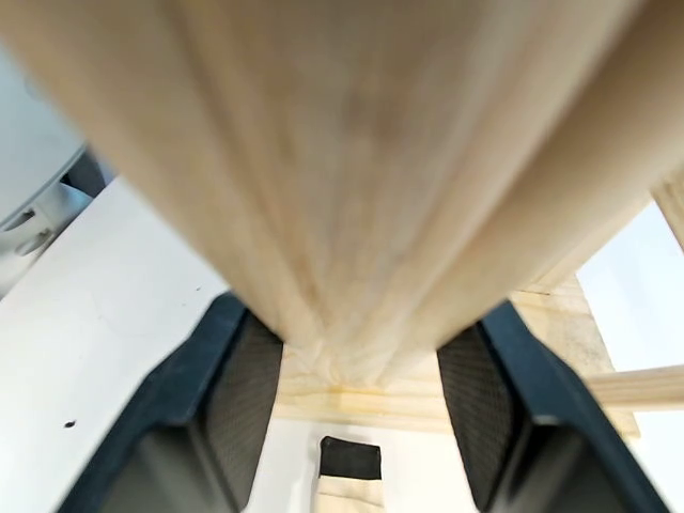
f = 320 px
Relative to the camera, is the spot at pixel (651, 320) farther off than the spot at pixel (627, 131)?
Yes
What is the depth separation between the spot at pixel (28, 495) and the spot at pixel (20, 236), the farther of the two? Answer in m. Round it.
Approximately 0.08 m
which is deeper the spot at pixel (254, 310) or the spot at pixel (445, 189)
The spot at pixel (254, 310)
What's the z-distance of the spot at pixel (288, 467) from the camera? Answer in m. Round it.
Approximately 0.18 m
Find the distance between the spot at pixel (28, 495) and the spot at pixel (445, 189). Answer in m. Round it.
Approximately 0.24 m
